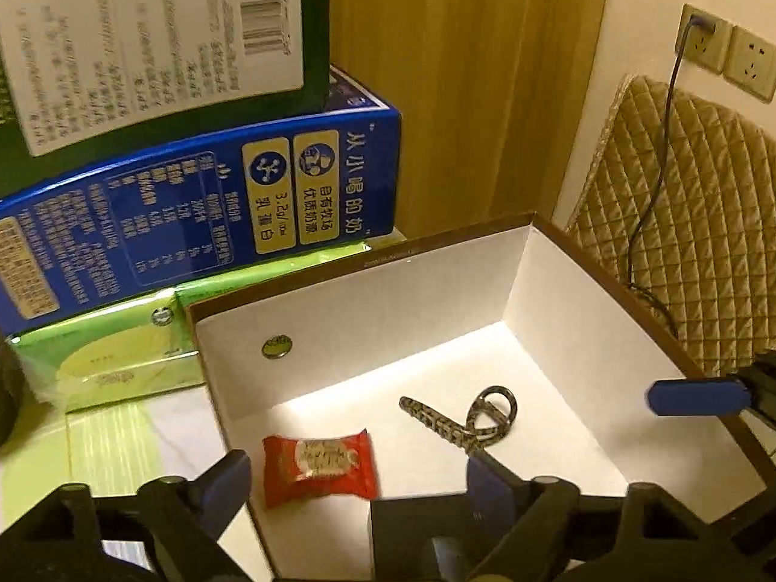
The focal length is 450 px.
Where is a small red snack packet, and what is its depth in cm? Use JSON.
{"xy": [300, 466], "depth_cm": 26.3}
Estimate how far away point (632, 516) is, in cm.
7.4
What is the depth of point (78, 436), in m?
0.298
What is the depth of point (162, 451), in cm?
29.7
